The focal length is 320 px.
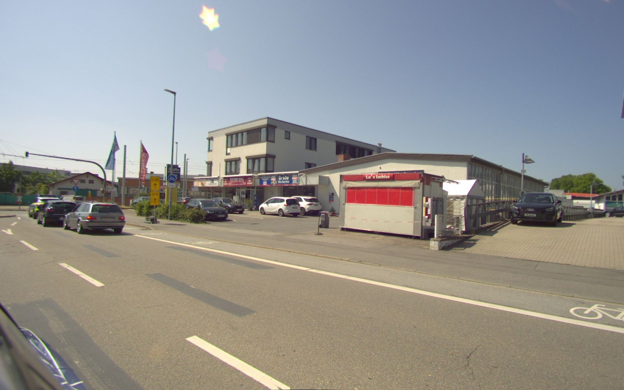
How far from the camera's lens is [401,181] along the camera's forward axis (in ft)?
47.0

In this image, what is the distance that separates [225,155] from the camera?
44.1 m

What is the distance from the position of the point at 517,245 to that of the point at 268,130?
32948mm

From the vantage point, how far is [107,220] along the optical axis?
14396mm

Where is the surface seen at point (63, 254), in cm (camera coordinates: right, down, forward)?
(-669, 163, 890)

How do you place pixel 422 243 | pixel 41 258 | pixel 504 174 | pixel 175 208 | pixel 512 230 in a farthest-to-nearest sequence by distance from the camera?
1. pixel 504 174
2. pixel 175 208
3. pixel 512 230
4. pixel 422 243
5. pixel 41 258

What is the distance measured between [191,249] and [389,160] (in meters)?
19.4

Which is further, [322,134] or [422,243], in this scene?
[322,134]

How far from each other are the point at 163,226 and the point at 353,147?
35175 millimetres

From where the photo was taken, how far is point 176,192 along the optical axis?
2750cm

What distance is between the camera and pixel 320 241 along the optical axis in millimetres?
12976

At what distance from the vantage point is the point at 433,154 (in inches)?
938

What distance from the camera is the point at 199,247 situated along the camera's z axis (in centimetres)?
1144

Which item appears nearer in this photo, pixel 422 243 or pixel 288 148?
pixel 422 243

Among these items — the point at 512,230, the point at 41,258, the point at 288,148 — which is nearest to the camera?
the point at 41,258

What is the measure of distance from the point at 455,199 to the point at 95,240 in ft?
54.7

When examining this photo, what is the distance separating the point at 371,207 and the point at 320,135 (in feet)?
101

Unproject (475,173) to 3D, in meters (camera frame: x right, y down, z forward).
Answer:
(12.14, -1.44, 23.44)

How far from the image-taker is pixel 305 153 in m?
42.6

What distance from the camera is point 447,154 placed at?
23099mm

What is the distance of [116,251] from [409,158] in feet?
68.9

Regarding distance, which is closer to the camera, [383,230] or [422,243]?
[422,243]

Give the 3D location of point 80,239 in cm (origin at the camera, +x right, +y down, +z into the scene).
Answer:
(-898, 175, 1284)
